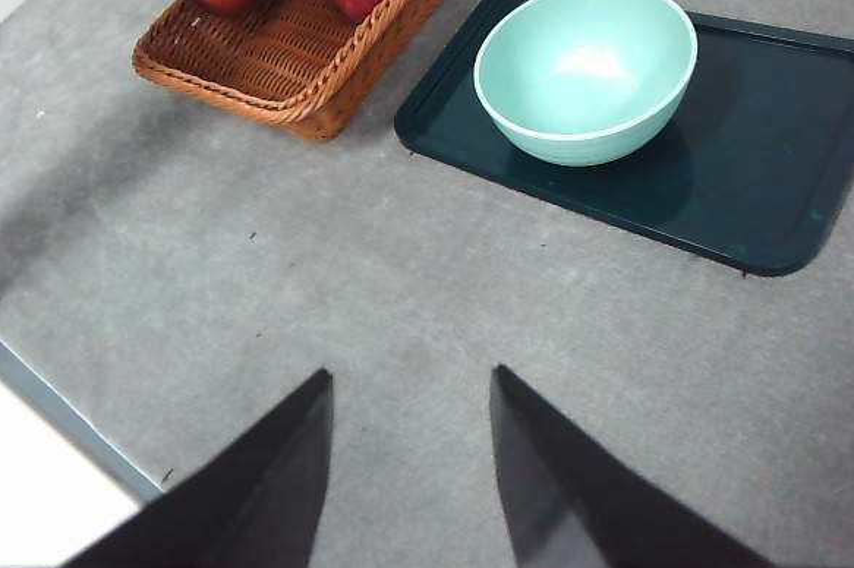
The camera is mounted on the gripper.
[INFO] the dark tray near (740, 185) camera range (inches): 14.2
[INFO] claw alignment to the teal bowl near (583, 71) (inches): right: 4.4 and up: 0.6
[INFO] remaining gripper advance to the teal bowl (inches): 12.8
